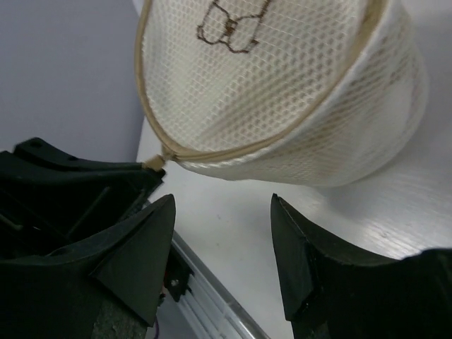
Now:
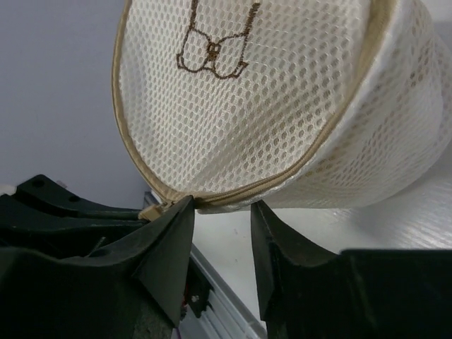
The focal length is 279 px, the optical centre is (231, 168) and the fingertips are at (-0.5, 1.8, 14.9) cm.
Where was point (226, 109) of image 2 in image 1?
[234, 79]
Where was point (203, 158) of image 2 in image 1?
[207, 119]
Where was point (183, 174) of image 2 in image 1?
[187, 132]
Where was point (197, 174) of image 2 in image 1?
[200, 133]
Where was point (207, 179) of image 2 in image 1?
[208, 139]
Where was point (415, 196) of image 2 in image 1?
[381, 181]
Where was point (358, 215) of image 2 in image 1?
[331, 194]
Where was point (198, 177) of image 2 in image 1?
[200, 136]
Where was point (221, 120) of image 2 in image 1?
[228, 88]
